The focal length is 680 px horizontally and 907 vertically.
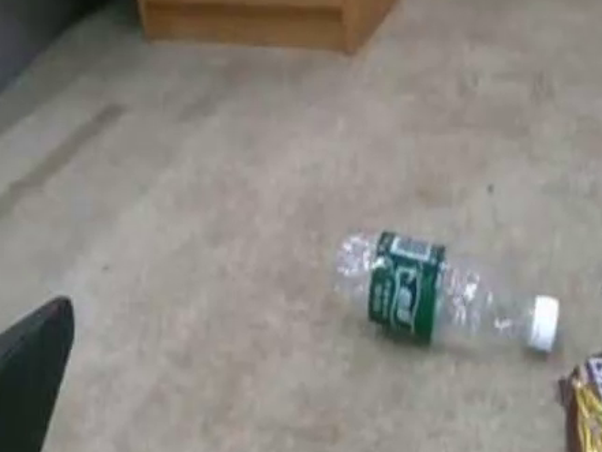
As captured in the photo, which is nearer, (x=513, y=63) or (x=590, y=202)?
(x=590, y=202)

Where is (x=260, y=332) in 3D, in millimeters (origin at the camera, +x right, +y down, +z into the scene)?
(-37, 72, 606)

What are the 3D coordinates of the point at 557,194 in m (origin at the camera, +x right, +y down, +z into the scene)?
(0.263, -0.024, 0.695)

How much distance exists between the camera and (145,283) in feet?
2.23

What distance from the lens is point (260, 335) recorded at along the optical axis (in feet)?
1.98

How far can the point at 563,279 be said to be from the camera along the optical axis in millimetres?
602

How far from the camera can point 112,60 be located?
1.14 m

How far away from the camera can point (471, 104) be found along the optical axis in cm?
86.0

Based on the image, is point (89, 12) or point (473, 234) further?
point (89, 12)

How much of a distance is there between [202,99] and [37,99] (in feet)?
0.94

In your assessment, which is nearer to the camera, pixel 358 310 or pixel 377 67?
pixel 358 310

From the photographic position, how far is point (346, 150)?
0.82 metres

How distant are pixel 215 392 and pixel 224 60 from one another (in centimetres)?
60.1

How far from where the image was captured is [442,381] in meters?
0.54

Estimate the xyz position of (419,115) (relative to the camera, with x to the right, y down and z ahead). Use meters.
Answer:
(0.150, -0.106, 0.862)

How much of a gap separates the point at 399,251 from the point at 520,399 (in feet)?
0.41

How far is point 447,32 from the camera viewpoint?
1.04 metres

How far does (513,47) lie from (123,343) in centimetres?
64.7

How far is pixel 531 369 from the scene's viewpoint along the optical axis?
0.53m

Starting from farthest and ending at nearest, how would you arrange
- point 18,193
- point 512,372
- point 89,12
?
point 89,12, point 18,193, point 512,372

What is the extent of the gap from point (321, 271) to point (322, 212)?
8.7cm

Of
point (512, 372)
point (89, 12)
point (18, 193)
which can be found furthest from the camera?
point (89, 12)

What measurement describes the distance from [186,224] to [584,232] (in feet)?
1.35
